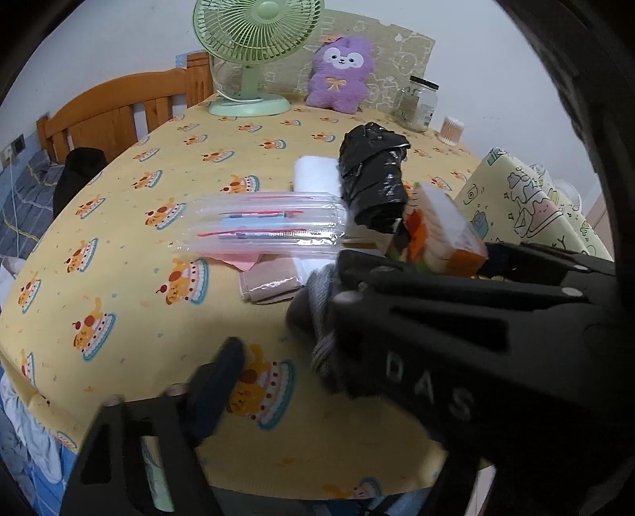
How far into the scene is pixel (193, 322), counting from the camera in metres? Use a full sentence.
Pixel (193, 322) sits 0.123 meters from the camera.

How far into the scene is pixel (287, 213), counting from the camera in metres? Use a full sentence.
Pixel (287, 213) sits 0.140 meters from the camera.

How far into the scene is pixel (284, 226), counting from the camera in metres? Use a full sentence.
Pixel (284, 226) sits 0.136 meters from the camera.

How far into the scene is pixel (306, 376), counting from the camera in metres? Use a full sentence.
Pixel (306, 376) sits 0.117 meters from the camera.

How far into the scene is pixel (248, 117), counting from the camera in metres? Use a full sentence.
Pixel (248, 117) sits 0.357 meters from the camera.

